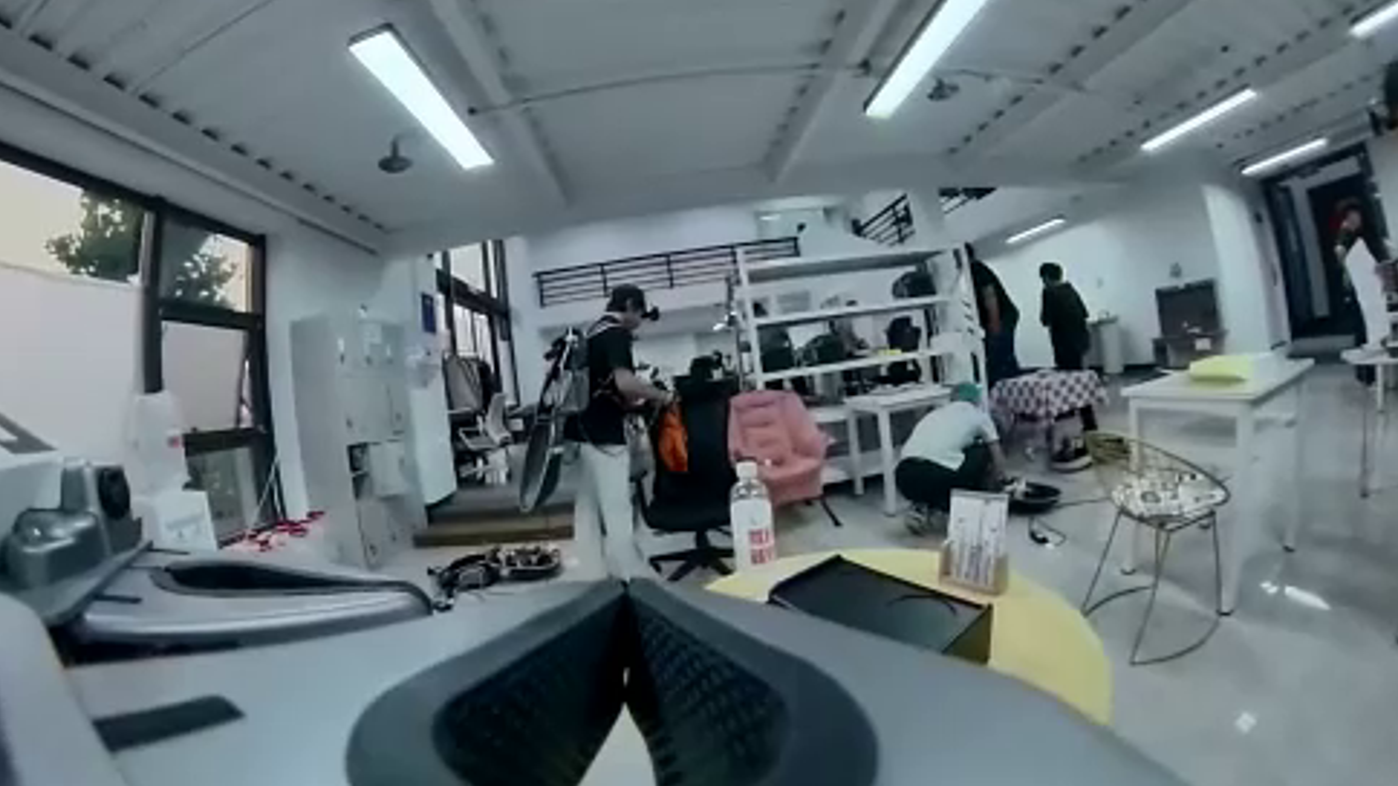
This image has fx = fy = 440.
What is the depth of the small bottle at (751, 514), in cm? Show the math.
Actual span ≈ 16.3 cm
Edges: (747, 460), (755, 564)
Apparent span = √((755 − 747)² + (564 − 460)²) = 104 px
Distance from the camera = focal length × actual span ÷ apparent span = 440 × 16.3 ÷ 104 = 69.0 cm
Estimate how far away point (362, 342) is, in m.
2.951
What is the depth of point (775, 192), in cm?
365.5
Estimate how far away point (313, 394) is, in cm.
261.6
